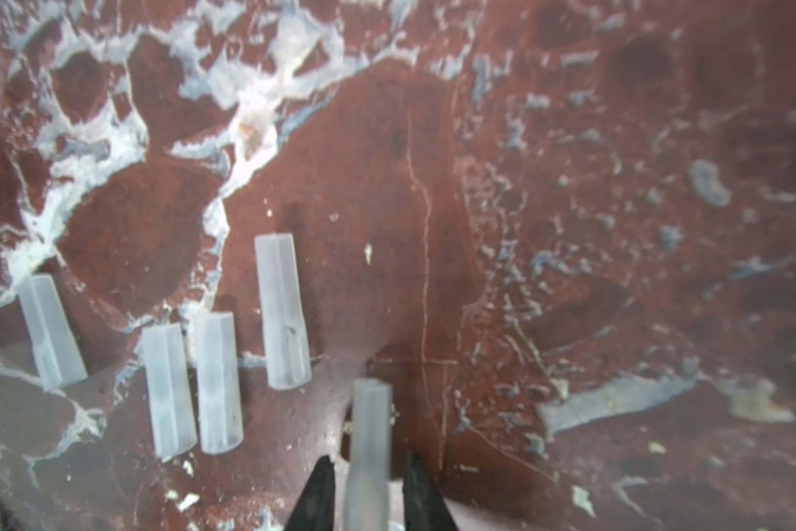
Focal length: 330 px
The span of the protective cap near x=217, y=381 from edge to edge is 13 mm.
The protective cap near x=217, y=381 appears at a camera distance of 102 mm.
